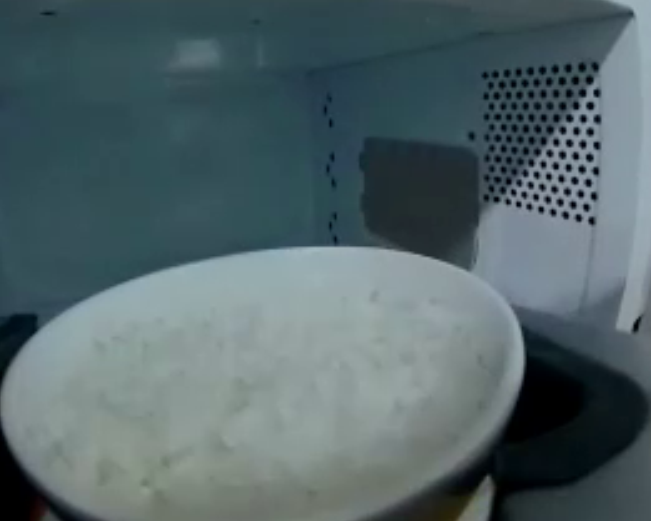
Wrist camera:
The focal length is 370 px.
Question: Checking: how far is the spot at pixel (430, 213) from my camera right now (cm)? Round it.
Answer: 23 cm

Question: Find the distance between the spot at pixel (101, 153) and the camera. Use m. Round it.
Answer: 0.25 m

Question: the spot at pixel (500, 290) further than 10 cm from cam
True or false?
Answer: True

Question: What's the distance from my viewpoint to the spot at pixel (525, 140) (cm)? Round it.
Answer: 16 cm

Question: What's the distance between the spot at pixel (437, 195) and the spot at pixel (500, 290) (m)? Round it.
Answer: 0.06 m

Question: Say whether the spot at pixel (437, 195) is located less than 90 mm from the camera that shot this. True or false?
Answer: False

